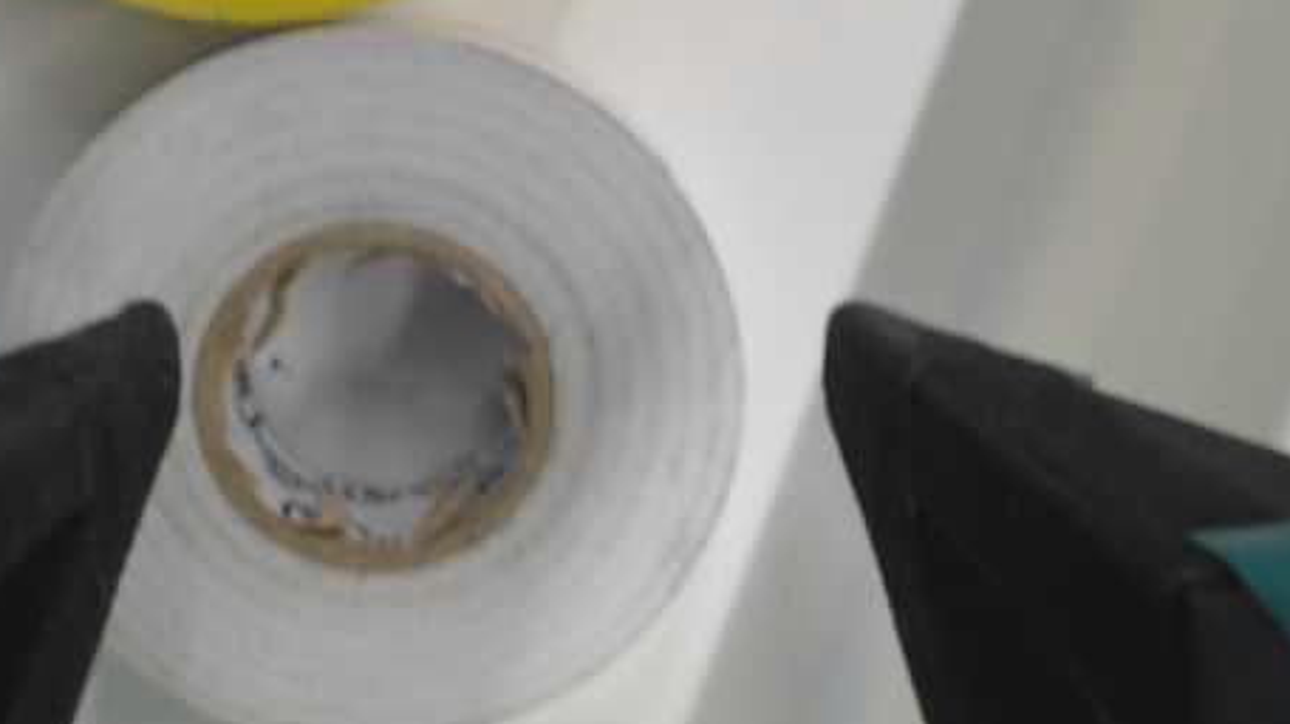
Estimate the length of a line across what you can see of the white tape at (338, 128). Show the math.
Actual size ~ 7.4 cm
Edge pixels: (289, 38), (497, 717)
Apparent size = sqrt((497 - 289)**2 + (717 - 38)**2) = 710 px
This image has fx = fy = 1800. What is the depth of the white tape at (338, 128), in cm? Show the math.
Distance = focal length * actual size / apparent size = 1800 * 7.4 / 710 = 18.8 cm
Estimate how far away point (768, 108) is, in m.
0.20
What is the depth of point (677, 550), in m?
0.19
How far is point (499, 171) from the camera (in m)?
0.18
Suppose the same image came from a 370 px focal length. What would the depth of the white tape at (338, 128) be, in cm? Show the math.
Distance = focal length * actual size / apparent size = 370 * 7.4 / 710 = 3.9 cm
